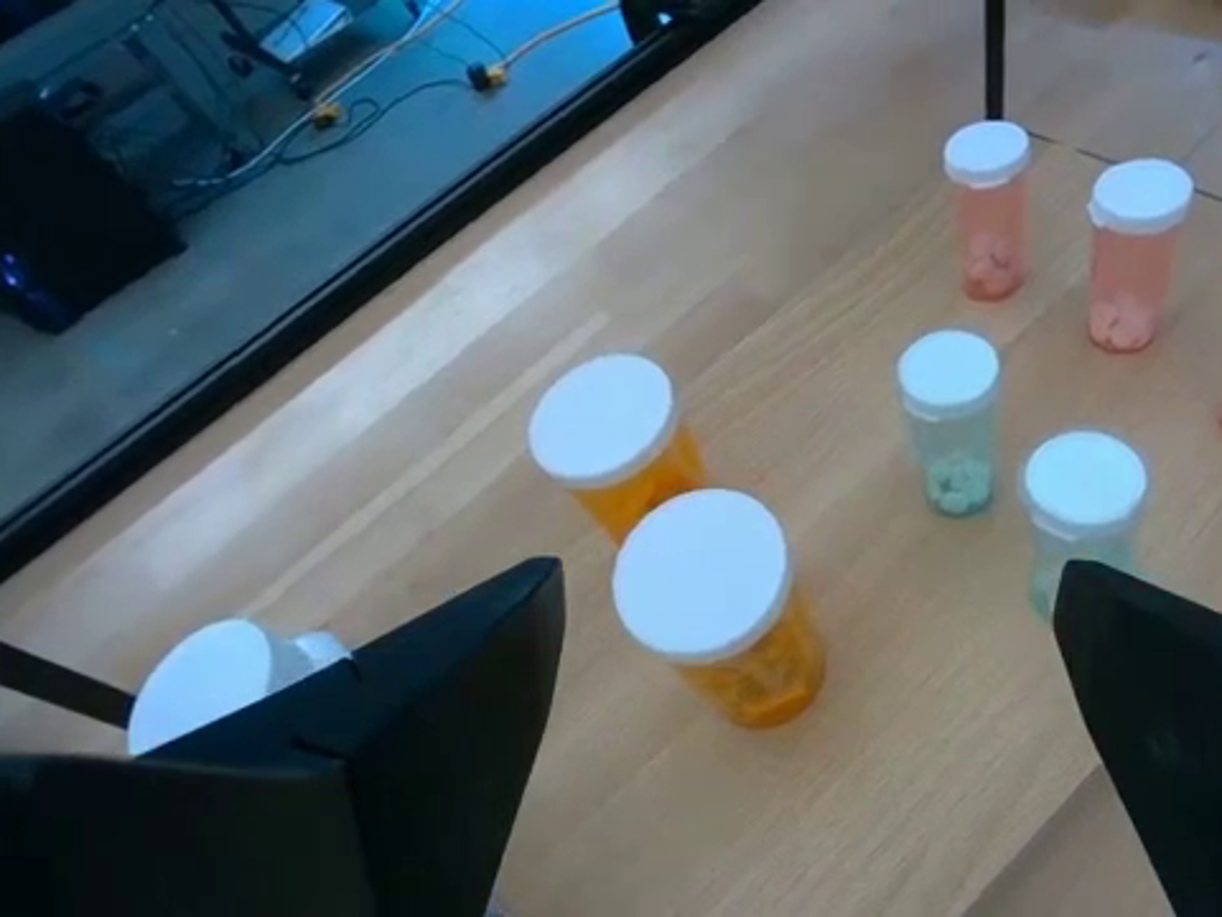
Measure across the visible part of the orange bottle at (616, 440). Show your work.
Real size ≈ 3.9 cm
Opposite edges: (558, 480), (674, 402)
Apparent size = sqrt((674 - 558)^2 + (480 - 402)^2) = 140 px
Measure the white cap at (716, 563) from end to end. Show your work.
Real size ≈ 4.4 cm
Opposite edges: (639, 641), (768, 512)
Apparent size = sqrt((768 - 639)^2 + (641 - 512)^2) = 182 px
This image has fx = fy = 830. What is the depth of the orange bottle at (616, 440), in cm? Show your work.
Depth = focal length * real size / apparent size = 830 * 3.9 / 140 = 23.1 cm
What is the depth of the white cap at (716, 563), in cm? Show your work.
Depth = focal length * real size / apparent size = 830 * 4.4 / 182 = 20.1 cm
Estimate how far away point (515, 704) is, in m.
0.091
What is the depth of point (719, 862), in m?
0.223
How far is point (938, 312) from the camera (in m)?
0.315
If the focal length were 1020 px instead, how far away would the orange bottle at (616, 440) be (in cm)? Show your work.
Depth = focal length * real size / apparent size = 1020 * 3.9 / 140 = 28.4 cm
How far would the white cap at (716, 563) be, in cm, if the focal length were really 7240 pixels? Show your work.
Depth = focal length * real size / apparent size = 7240 * 4.4 / 182 = 175.0 cm
